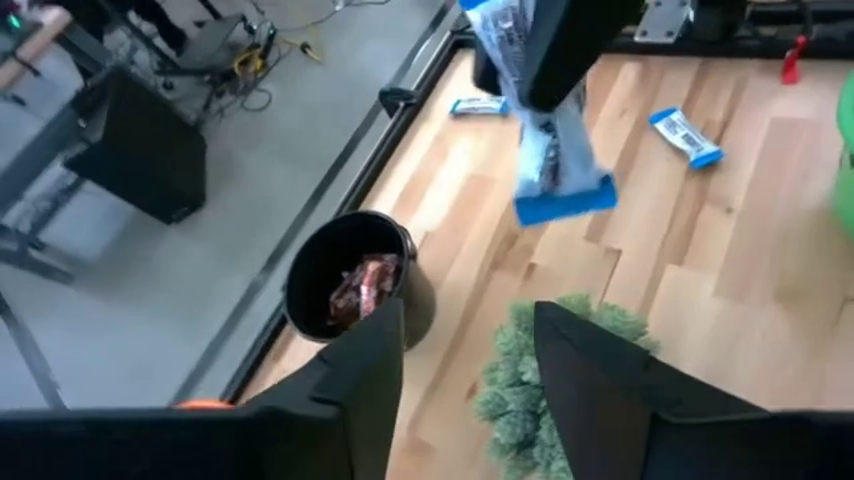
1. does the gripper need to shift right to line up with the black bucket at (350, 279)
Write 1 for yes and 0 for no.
0
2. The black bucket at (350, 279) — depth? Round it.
19 inches
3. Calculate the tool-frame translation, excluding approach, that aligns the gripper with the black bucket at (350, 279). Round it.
left: 4 inches; down: 6 inches
